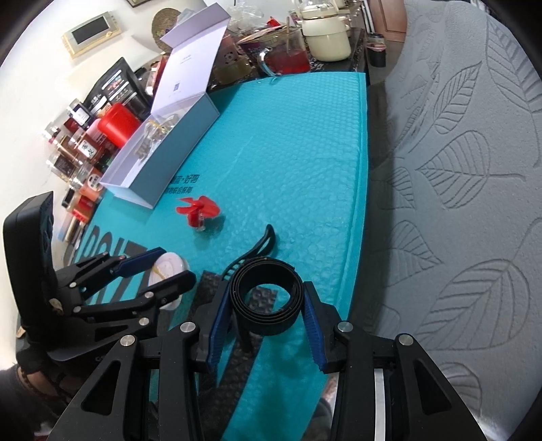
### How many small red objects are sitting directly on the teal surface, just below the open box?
Just one.

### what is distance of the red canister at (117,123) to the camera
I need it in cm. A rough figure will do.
41 centimetres

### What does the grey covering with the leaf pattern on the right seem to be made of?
It seems to be made of quilted fabric.

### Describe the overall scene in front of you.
You are looking down at a teal surface with an open box, a small red object and a curved black item on it, while your black gripper reaches in from the bottom and left. Assorted containers and other household items are crowded along the left and top. A grey quilted cover with a leaf pattern fills the right side.

